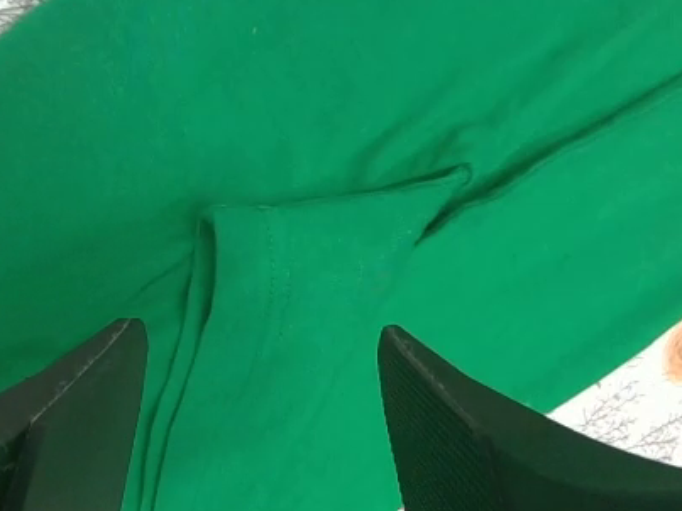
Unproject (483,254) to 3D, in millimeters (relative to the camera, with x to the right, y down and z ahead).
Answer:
(51, 0, 249)

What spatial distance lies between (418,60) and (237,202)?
72 millimetres

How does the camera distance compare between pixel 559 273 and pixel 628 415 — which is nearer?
pixel 559 273

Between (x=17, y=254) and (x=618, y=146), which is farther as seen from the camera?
(x=618, y=146)

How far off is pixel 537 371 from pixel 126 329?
0.20 m

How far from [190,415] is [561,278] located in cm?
15.2

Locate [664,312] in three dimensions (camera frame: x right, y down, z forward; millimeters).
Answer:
(137, 24, 300)

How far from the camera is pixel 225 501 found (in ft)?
0.76

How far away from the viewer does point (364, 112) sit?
0.21 m

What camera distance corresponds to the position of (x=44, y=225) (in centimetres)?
17.6

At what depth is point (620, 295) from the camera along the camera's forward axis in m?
0.29

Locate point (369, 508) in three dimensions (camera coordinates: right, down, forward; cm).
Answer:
(1.1, 10.2, 26.9)

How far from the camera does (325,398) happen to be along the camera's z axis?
23.6 centimetres

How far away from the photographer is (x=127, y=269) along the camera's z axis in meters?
0.19

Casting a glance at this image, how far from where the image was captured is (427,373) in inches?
4.42

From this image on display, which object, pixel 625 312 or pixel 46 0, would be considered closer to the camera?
pixel 46 0

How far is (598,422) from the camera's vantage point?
31.7 cm

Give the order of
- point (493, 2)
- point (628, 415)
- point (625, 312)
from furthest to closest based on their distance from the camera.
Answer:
point (628, 415) → point (625, 312) → point (493, 2)

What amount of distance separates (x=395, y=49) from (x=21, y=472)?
167 millimetres

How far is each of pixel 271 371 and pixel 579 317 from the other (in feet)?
0.44

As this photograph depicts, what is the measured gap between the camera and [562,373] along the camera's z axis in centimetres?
28.8

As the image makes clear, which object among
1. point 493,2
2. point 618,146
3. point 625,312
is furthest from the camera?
point 625,312

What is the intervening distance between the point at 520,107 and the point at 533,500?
0.614ft
